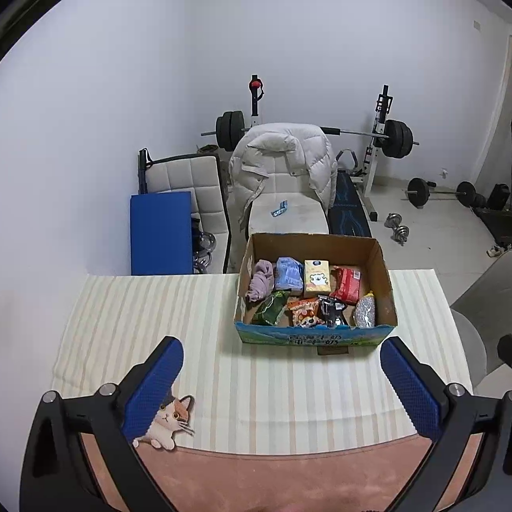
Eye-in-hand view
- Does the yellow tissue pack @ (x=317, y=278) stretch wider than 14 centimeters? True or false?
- false
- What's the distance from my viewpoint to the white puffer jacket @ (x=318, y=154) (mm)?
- approx. 1166 millimeters
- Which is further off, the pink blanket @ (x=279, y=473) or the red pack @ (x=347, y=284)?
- the red pack
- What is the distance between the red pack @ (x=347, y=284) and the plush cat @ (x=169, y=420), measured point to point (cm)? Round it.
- approx. 51 centimeters
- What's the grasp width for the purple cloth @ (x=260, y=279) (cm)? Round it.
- approx. 6 centimeters
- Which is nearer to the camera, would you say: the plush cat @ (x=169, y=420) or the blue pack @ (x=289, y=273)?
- the plush cat
